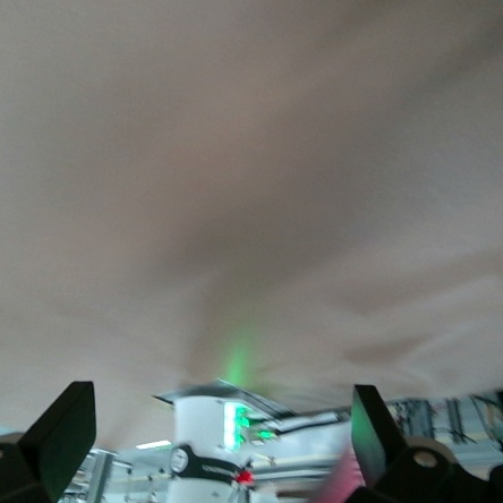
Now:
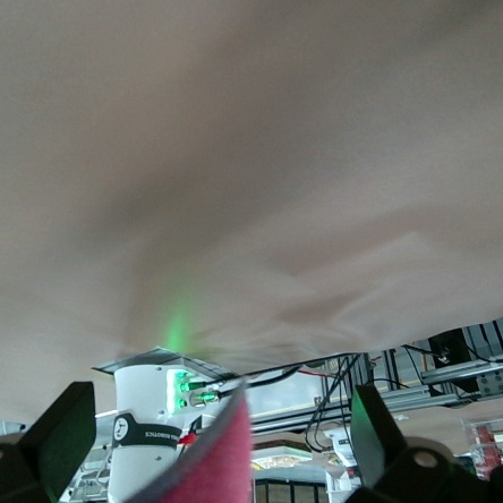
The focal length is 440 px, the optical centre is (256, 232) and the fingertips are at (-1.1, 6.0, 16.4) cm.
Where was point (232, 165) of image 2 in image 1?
[310, 202]
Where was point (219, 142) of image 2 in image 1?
[297, 179]
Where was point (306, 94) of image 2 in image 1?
[388, 133]
